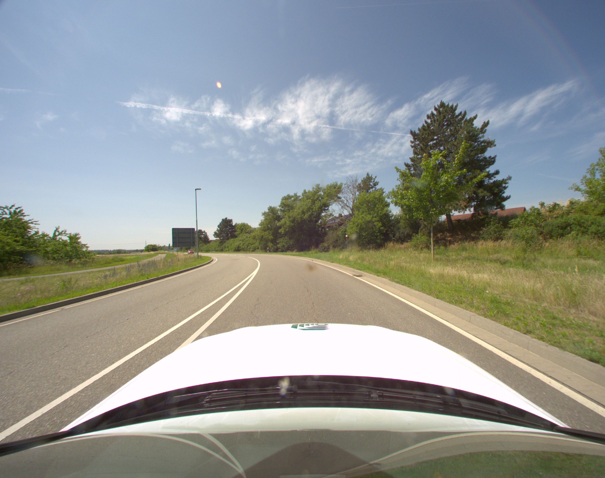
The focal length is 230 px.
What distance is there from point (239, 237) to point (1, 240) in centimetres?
5869

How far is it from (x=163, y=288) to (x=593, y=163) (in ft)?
92.4

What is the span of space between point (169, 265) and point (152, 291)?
12323 millimetres

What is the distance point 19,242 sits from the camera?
75.6ft

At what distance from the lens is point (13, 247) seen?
2068 cm

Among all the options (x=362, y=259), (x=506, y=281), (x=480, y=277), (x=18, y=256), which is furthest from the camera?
(x=18, y=256)

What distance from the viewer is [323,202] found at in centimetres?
3800

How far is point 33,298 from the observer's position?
24.8 feet

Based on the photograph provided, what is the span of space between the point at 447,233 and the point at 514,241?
599cm

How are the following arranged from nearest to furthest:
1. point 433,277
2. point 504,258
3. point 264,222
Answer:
point 433,277 → point 504,258 → point 264,222

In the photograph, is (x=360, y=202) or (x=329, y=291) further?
(x=360, y=202)

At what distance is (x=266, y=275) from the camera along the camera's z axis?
10577 mm

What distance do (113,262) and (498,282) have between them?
122 ft

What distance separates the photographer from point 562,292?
4.72 m

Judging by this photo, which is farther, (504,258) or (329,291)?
(504,258)

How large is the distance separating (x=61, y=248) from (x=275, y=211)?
3052cm

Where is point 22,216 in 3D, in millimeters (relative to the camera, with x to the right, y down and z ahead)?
(-32152, -2343, 25579)

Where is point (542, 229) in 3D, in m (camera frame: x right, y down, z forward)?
(16.31, -0.59, 15.64)

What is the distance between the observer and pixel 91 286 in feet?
31.1

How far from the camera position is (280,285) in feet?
25.8

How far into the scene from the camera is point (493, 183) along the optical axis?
706 inches

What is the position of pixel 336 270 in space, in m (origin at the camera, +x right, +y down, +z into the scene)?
(1.54, 1.68, 11.63)

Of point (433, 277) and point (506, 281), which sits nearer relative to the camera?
point (506, 281)
